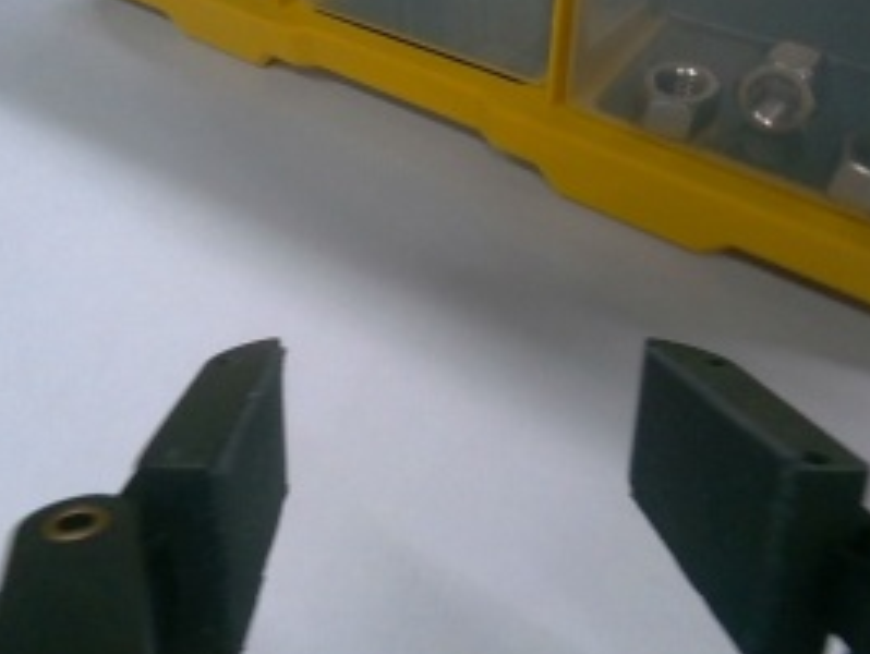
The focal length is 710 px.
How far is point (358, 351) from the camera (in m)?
0.202
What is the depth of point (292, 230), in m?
0.233
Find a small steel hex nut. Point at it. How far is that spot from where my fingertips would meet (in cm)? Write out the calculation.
Where the fingertips would meet: at (450, 403), depth: about 11.2 cm
Small steel hex nut: at (681, 83), depth: about 18.7 cm
Ahead = object depth - fingertip depth = 18.7 - 11.2 = 7.5 cm
Right of the fingertips: about 6.7 cm
Down from the fingertips: about -8.0 cm
Straight-line distance = sqrt(ahead^2 + right^2 + down^2) = sqrt(7.5^2 + 6.7^2 + (-8.0)^2) = 12.9 cm
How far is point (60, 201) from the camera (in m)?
0.253
